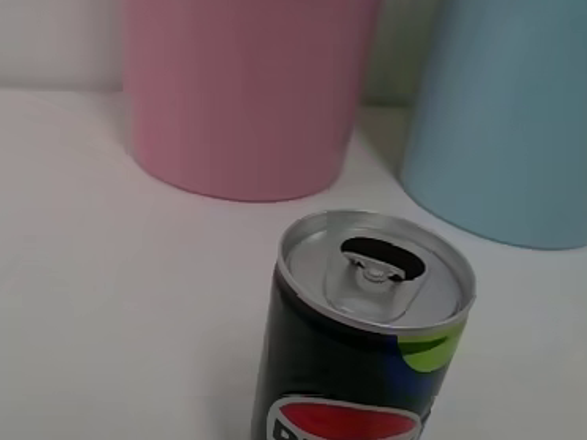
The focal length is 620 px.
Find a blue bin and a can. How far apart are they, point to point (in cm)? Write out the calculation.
Blue bin: pixel (554, 27), depth ≈ 31.4 cm
Can: pixel (366, 393), depth ≈ 15.3 cm
Difference across the image ≈ 19.7 cm
Depth difference = 31.4 - 15.3 = 16.1 cm
Straight-line distance = √(difference across the image² + depth difference²) = √(19.7² + 16.1²) = 25.4 cm
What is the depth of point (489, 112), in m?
0.352
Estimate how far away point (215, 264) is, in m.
0.333
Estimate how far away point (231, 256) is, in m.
0.340
